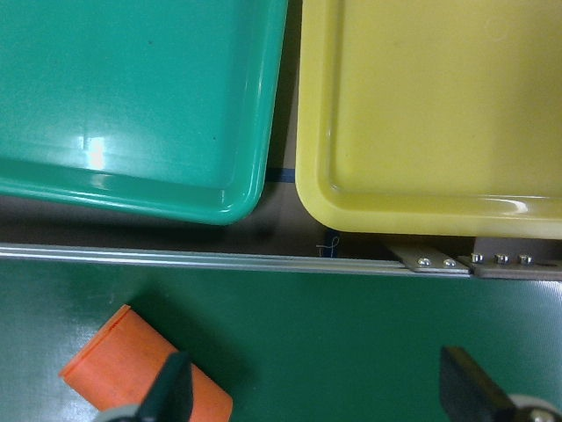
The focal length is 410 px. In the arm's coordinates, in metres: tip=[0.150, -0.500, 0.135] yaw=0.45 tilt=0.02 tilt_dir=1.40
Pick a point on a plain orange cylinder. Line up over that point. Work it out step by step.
Plain orange cylinder: at (116, 368)
Going straight down, the gripper lands at: (302, 303)
Gap right in the image ≈ -0.095 m
Gap up in the image ≈ -0.023 m
Image right, in the arm's axes = (cos(yaw), sin(yaw)) = (cos(0.45), sin(0.45)) = (0.900, 0.435)
Image up, in the arm's axes = (-sin(yaw), cos(yaw)) = (-0.435, 0.900)
Move = gap right × image right + gap up × image up = -0.095 × (0.900, 0.435) + (-0.023) × (-0.435, 0.900) = (-0.075, -0.062) m
Goal = tip + move = (0.150, -0.500) + (-0.075, -0.062) = (0.075, -0.562) m
Distance to move = √((-0.075)² + (-0.062)²) = 0.097 m
Lined up before moving (within 0.02 m)? 0.097 ≥ 0.02, so no
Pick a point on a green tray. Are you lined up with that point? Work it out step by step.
Green tray: at (137, 103)
Going straight down, the gripper lands at: (302, 303)
Gap right in the image ≈ -0.106 m
Gap up in the image ≈ 0.121 m
Image right, in the arm's axes = (cos(yaw), sin(yaw)) = (cos(0.45), sin(0.45)) = (0.900, 0.435)
Image up, in the arm's axes = (-sin(yaw), cos(yaw)) = (-0.435, 0.900)
Move = gap right × image right + gap up × image up = -0.106 × (0.900, 0.435) + 0.121 × (-0.435, 0.900) = (-0.148, 0.063) m
Goal = tip + move = (0.150, -0.500) + (-0.148, 0.063) = (0.002, -0.437) m
Distance to move = √((-0.148)² + 0.063²) = 0.161 m
Lined up (within 0.02 m)? 0.161 ≥ 0.02, so no
